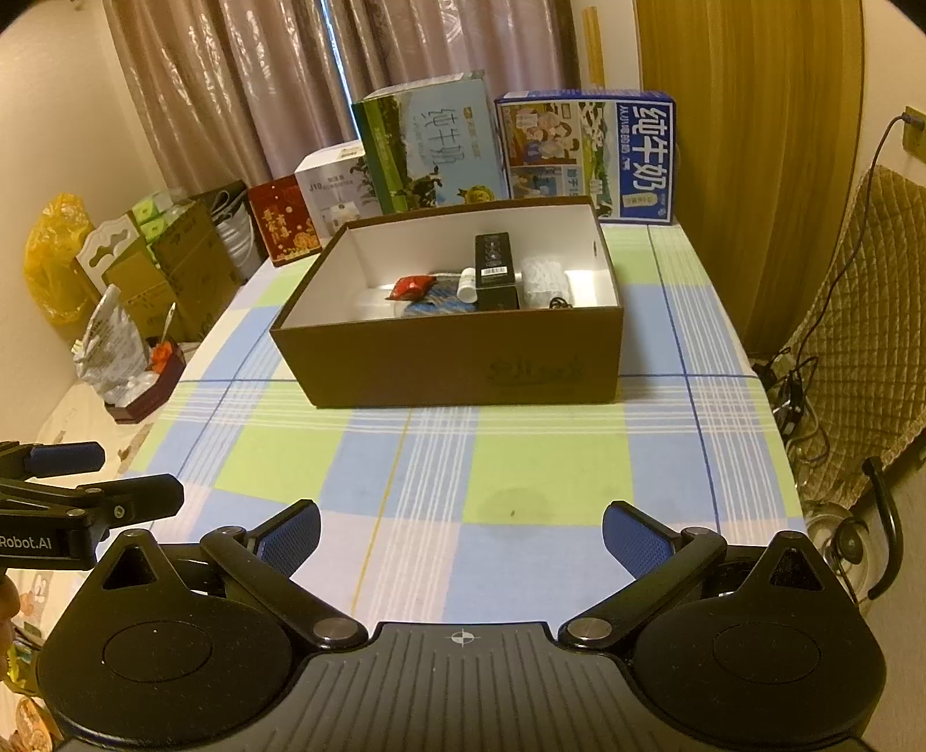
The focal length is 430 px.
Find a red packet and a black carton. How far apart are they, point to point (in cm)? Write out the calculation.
Red packet: at (410, 286), depth ≈ 54.0 cm
Black carton: at (495, 269), depth ≈ 47.5 cm
Gap in the image plane ≈ 10.4 cm
Depth gap = 54.0 − 47.5 = 6.5 cm
Distance = √(gap in the image plane² + depth gap²) = √(10.4² + 6.5²) = 12.3 cm
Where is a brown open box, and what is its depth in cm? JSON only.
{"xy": [463, 365], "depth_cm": 40.9}
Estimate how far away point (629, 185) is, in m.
0.607
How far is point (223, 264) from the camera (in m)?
1.378
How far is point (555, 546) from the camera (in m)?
0.334
